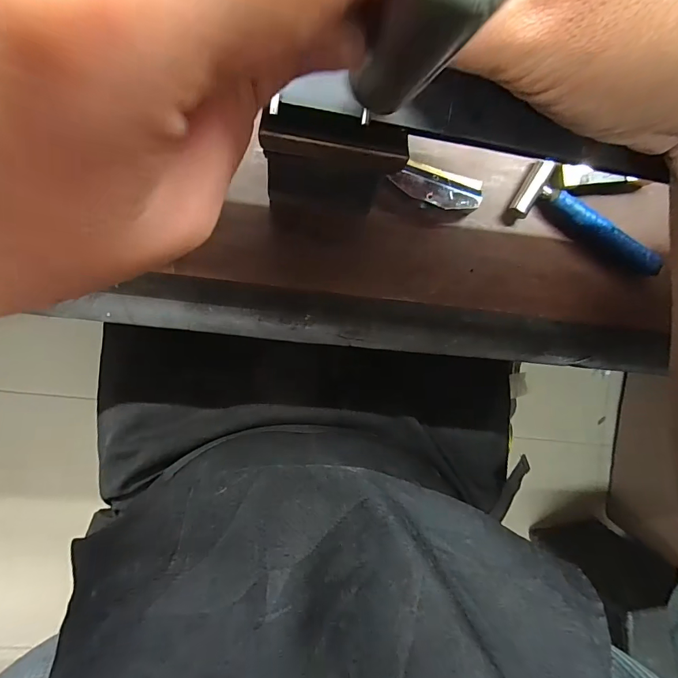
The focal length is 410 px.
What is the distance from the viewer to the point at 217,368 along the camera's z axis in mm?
644

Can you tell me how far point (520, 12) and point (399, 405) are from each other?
51.8 cm

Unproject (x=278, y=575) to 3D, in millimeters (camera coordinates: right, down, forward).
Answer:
(-32, 127, 220)

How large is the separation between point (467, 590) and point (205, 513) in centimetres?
15.6

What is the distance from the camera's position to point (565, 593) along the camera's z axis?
207mm

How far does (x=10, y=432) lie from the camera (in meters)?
1.151

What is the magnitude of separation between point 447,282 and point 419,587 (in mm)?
180

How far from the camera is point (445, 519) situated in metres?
0.229

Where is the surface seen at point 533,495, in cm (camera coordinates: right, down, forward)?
(56.7, 45.6, 119.5)

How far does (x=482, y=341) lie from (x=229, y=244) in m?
0.191

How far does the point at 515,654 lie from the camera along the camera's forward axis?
0.177 metres

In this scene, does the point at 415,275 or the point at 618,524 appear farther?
the point at 618,524

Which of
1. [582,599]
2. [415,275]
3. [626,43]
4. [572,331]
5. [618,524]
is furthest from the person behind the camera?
[618,524]

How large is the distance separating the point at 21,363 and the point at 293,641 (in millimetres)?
1279

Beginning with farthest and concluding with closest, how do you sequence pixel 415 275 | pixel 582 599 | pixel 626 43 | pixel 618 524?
pixel 618 524
pixel 415 275
pixel 582 599
pixel 626 43

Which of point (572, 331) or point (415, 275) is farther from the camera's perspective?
point (572, 331)

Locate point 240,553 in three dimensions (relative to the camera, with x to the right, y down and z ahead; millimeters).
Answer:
(-56, 122, 233)

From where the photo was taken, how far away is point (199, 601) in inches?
8.50

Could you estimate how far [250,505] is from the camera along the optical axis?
244 mm

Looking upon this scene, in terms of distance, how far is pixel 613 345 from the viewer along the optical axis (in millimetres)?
296

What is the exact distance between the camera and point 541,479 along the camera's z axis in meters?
1.191

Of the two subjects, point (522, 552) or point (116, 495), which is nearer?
point (522, 552)

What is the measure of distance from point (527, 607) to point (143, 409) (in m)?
0.361
